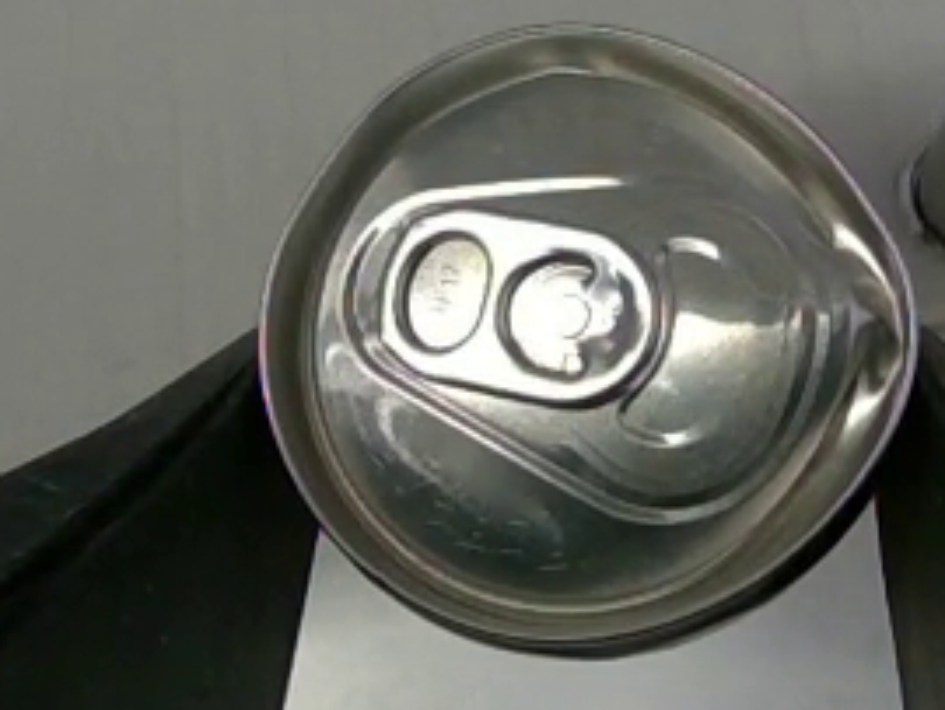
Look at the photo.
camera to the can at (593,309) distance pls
Estimated at 12.2 centimetres.
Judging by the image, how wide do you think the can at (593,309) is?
Best guess: 5.6 centimetres.
